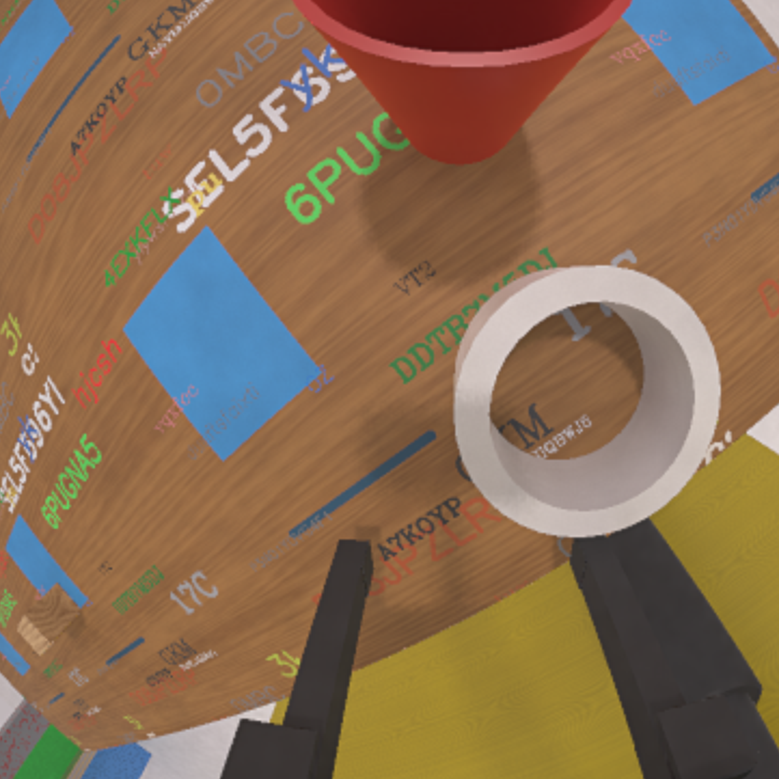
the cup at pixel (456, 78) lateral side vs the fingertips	Left.
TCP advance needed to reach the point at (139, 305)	4.3 cm.
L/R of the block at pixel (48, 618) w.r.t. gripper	Left.
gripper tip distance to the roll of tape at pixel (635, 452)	8.2 cm.
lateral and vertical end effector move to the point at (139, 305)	16.7 cm left; 10.5 cm up.
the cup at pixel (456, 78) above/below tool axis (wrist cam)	15.3 cm up.
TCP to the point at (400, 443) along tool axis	3.6 cm.
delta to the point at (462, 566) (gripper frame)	0.2 cm left; 3.4 cm down; 3.1 cm forward.
